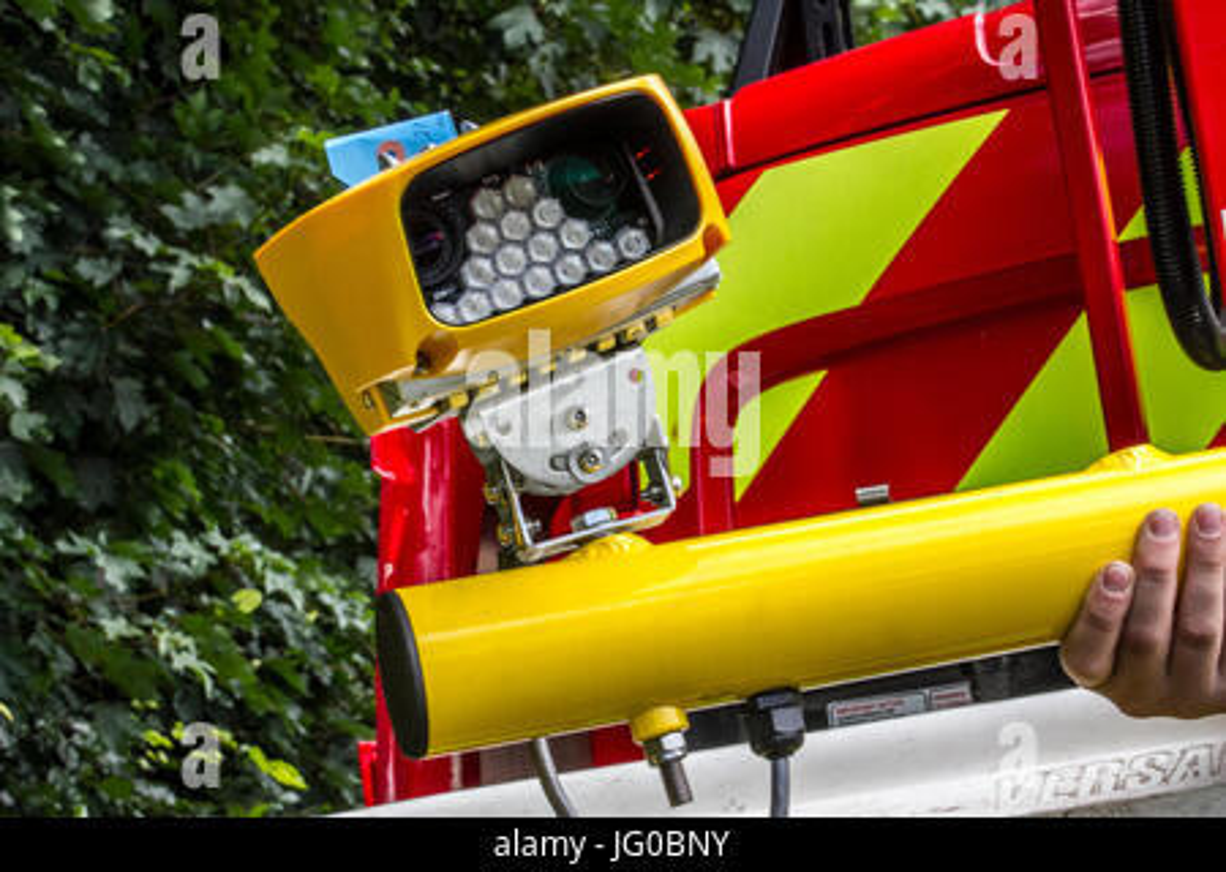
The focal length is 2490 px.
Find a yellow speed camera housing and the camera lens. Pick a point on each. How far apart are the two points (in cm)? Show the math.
Yellow speed camera housing: at (497, 246), depth ~ 99.1 cm
Camera lens: at (587, 183), depth ~ 100.3 cm
Gap in the image plane ~ 4.4 cm
Depth gap = 100.3 - 99.1 = 1.2 cm
Straight-line distance = sqrt(gap in the image plane**2 + depth gap**2) = sqrt(4.4**2 + 1.2**2) = 4.6 cm
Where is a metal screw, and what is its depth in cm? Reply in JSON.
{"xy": [671, 767], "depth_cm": 101.4}
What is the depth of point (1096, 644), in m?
1.022
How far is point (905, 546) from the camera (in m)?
0.996
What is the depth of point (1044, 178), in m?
1.165
